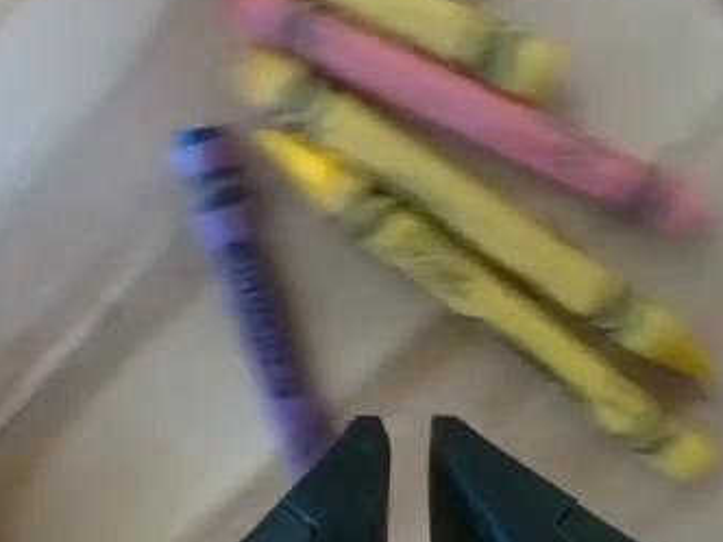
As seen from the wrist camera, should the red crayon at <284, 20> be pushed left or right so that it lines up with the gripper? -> Right
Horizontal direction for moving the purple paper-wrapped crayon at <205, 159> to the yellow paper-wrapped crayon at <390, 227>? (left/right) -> Right
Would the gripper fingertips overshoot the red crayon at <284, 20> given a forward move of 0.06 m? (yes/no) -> Yes
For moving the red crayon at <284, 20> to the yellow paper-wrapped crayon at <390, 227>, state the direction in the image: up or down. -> Down
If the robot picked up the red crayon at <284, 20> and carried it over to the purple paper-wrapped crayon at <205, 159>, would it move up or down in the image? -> Down
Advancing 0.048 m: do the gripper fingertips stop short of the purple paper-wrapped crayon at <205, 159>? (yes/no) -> No
